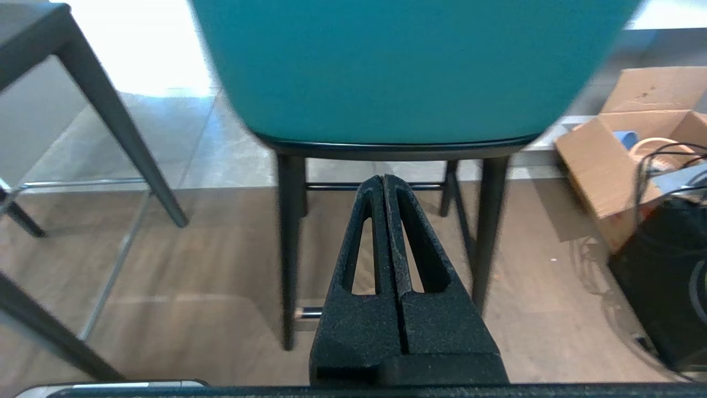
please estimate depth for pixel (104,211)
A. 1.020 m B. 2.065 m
A. 1.020 m

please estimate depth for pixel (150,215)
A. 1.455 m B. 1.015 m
B. 1.015 m

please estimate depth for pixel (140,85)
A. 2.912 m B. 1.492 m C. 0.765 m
B. 1.492 m

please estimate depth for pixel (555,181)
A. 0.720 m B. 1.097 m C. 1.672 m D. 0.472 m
B. 1.097 m

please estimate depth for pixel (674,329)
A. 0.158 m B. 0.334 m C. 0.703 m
C. 0.703 m

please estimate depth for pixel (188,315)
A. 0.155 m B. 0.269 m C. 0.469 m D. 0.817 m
D. 0.817 m

